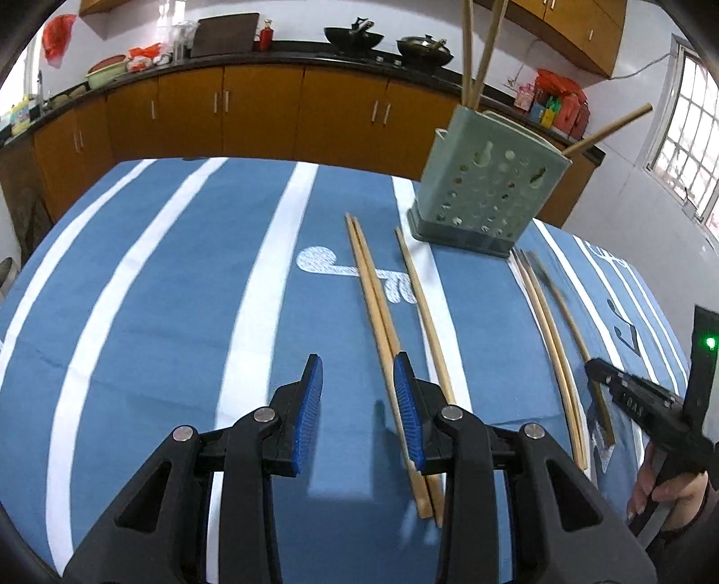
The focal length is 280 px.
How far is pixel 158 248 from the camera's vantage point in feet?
0.669

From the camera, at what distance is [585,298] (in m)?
0.297

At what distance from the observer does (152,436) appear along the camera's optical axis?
0.111 m

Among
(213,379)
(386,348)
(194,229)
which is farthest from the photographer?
(194,229)

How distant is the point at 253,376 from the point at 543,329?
0.262m

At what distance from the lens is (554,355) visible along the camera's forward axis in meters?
0.210

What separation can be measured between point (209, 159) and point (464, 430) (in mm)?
423

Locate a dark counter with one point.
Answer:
(269, 49)

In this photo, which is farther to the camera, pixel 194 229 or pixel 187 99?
pixel 187 99

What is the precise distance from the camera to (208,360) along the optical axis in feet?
0.506

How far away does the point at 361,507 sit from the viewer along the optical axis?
4.59 inches

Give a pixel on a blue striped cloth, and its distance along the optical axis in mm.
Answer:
(157, 314), 164 mm

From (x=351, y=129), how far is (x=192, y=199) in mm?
1161

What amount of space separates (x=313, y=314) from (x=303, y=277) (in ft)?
0.119

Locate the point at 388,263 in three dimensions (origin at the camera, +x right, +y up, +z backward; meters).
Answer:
(0.027, 0.025, -0.249)

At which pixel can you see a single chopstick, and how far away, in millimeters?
(422, 306), 217 millimeters

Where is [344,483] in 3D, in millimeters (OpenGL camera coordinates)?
(-7, -104, -125)

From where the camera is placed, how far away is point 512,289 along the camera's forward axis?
266mm

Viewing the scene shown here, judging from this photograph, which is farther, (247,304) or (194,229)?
(194,229)

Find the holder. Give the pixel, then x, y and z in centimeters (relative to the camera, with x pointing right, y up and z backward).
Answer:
[485, 189], at (12.3, 9.8, -23.5)

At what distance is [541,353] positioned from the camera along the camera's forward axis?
0.702 feet
